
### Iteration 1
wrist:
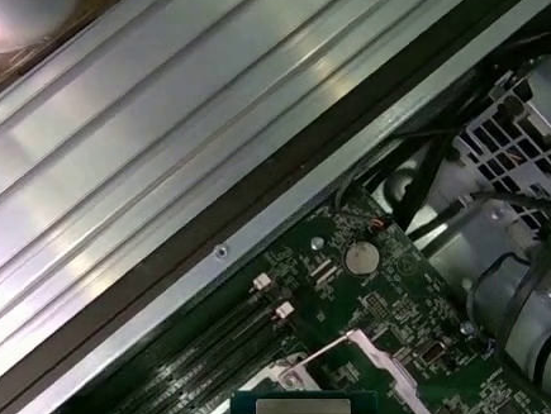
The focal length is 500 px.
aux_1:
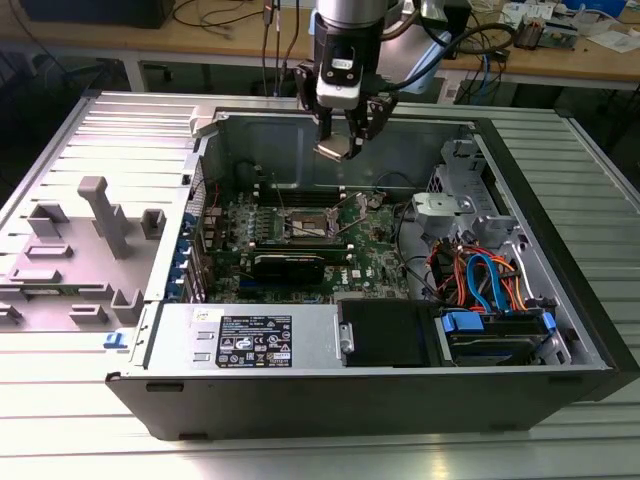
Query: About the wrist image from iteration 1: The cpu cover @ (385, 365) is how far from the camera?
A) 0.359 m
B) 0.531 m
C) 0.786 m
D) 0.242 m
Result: D

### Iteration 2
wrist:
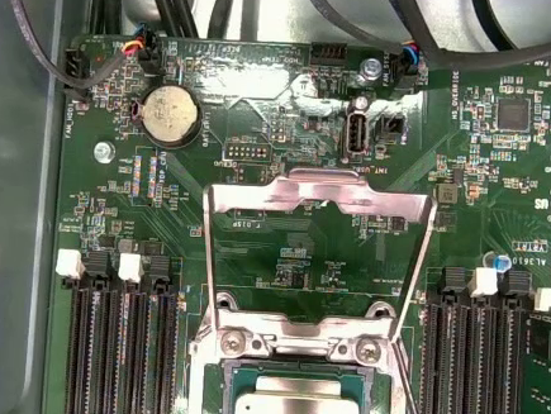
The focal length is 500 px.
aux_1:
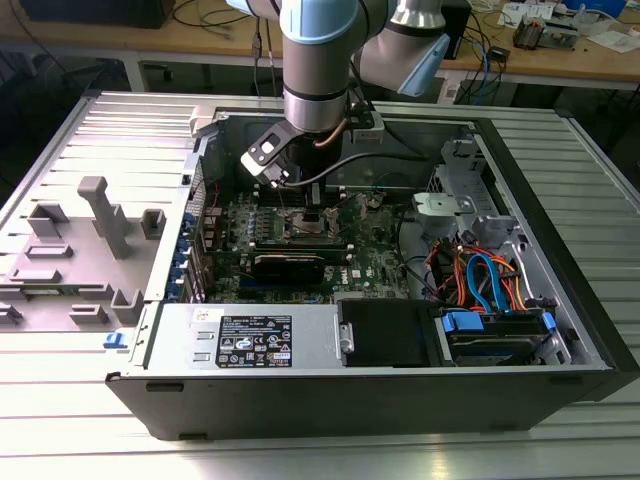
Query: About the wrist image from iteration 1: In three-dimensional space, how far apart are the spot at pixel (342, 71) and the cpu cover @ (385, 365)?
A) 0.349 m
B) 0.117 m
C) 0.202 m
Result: C
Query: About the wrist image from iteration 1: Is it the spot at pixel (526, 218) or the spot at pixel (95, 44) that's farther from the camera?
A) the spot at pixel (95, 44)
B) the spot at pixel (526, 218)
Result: A

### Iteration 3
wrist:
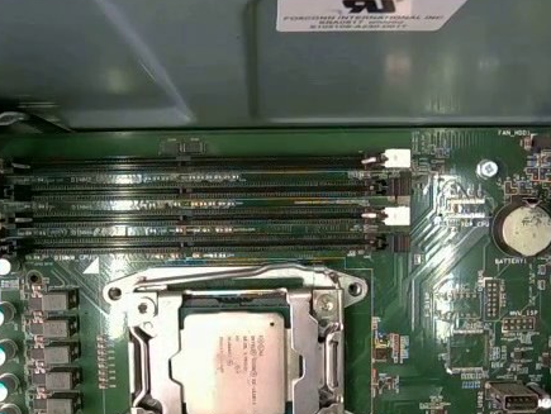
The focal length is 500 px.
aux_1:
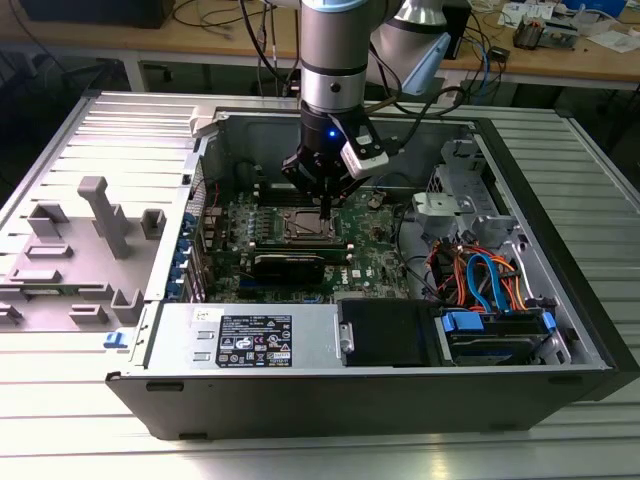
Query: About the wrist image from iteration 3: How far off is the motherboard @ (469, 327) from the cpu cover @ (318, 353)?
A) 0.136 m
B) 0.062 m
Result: B
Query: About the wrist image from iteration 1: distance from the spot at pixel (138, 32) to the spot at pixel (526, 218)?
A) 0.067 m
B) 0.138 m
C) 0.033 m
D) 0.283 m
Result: D
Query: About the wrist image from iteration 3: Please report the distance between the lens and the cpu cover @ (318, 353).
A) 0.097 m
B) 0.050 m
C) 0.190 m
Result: C
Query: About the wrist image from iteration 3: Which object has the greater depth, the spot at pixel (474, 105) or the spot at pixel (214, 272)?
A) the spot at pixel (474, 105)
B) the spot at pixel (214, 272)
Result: B
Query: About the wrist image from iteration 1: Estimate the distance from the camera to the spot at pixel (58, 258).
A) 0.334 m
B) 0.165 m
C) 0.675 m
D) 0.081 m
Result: A
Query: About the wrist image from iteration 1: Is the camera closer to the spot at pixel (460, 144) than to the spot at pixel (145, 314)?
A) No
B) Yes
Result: A
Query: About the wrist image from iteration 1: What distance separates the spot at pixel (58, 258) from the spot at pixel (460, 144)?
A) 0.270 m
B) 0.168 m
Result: A
